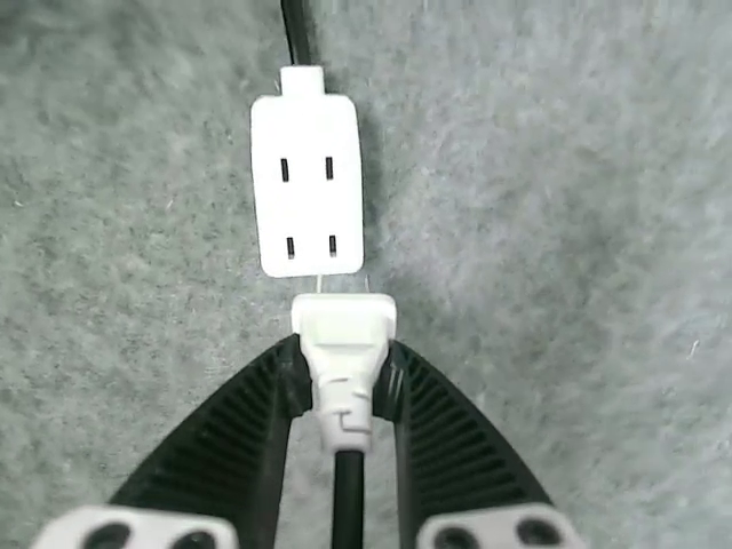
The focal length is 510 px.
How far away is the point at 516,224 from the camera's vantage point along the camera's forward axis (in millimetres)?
174

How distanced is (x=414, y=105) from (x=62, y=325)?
13.4cm

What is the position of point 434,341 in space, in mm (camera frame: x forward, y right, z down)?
(187, 21, 24)

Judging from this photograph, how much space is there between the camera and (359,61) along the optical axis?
5.89 inches

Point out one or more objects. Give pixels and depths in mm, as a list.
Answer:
- white two-prong plug (343, 326): 132 mm

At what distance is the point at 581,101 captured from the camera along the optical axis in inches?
6.32

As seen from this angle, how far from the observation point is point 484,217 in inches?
6.75

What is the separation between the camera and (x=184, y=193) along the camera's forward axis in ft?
0.52

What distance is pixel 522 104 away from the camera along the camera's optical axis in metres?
0.16

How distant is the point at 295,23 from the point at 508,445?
11.9 cm

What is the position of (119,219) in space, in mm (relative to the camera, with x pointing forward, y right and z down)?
(159, -79, -17)

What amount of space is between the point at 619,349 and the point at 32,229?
206 millimetres

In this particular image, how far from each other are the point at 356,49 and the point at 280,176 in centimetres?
4.5

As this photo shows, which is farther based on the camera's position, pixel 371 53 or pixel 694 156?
pixel 694 156

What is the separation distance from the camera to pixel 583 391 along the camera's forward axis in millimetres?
204

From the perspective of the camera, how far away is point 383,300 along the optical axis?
135 mm

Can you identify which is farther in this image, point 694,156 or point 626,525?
point 626,525

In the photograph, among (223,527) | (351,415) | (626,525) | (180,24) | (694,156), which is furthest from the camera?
(626,525)
